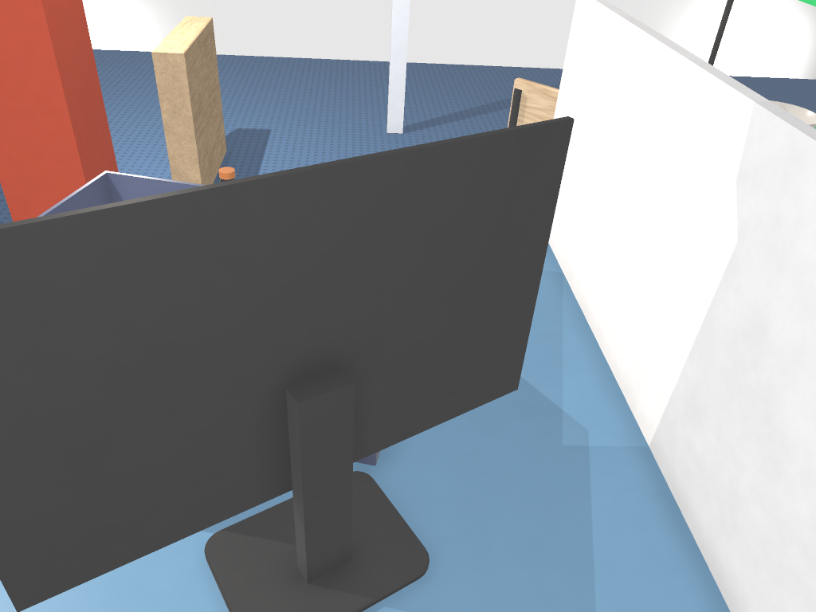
| the spot at pixel (604, 245) ↔ the monitor seen at (253, 358) distance (meters) | 0.732 |
| real distance the spot at pixel (796, 594) to the spot at pixel (51, 591) (meters) | 0.674 |
| range offset the spot at pixel (796, 594) behind the monitor seen at (253, 358) (meters) | 0.081 |
| depth of the spot at pixel (472, 131) (meters) | 4.090 |
